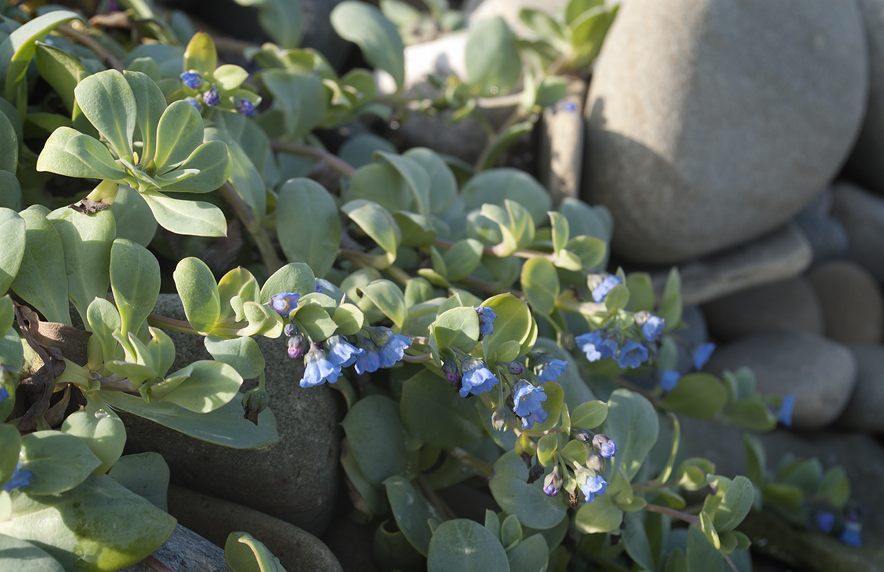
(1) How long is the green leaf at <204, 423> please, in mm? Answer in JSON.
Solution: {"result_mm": 36}
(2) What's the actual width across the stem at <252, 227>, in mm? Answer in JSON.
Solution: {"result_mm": 3}
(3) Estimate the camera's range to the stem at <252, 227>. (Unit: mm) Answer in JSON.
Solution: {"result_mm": 228}
